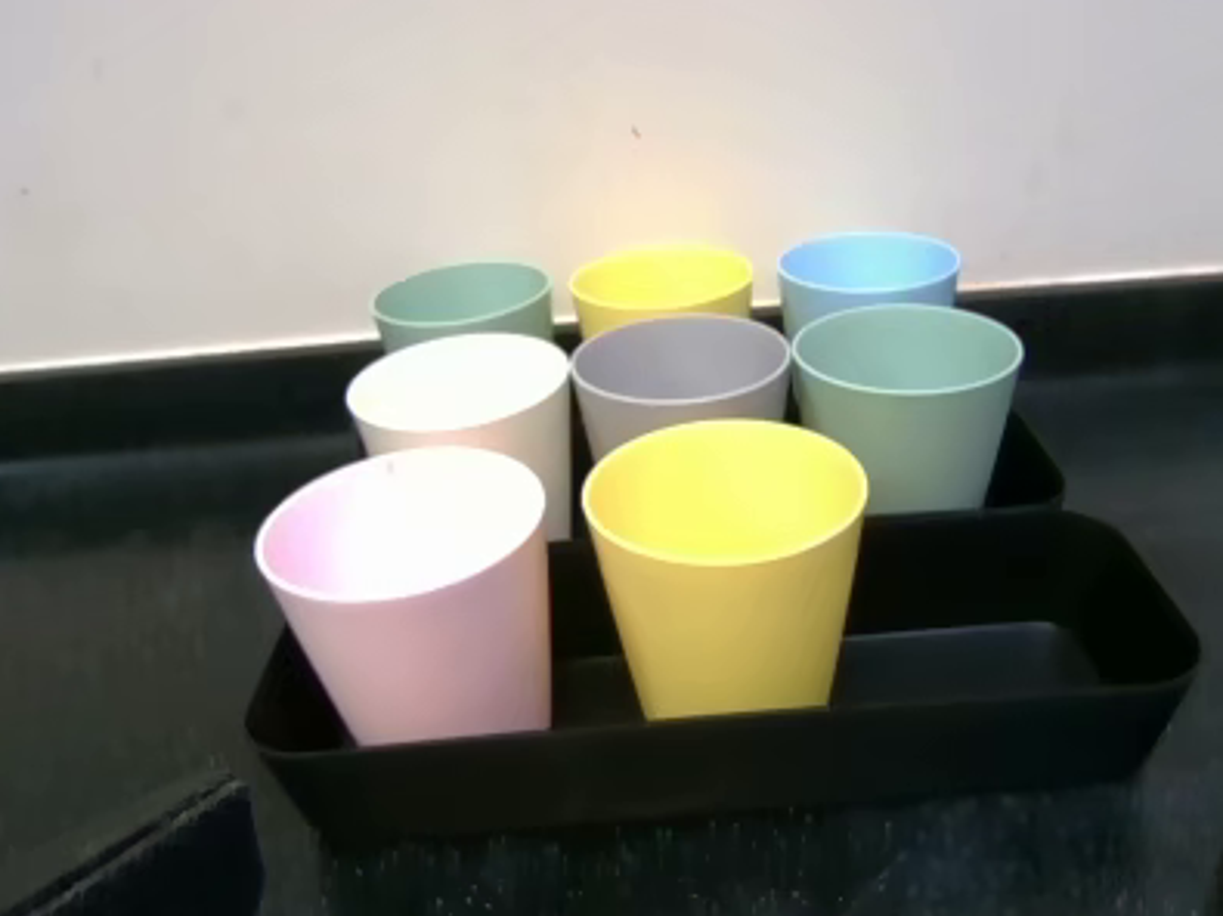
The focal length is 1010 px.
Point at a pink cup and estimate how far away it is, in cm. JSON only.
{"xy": [404, 540], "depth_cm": 30.0}
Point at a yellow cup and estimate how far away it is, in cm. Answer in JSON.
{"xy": [726, 499], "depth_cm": 31.2}
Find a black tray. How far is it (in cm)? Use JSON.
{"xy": [1023, 645], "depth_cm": 34.3}
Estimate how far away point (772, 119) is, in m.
0.434
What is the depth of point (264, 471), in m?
0.477
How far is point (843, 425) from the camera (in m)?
0.341
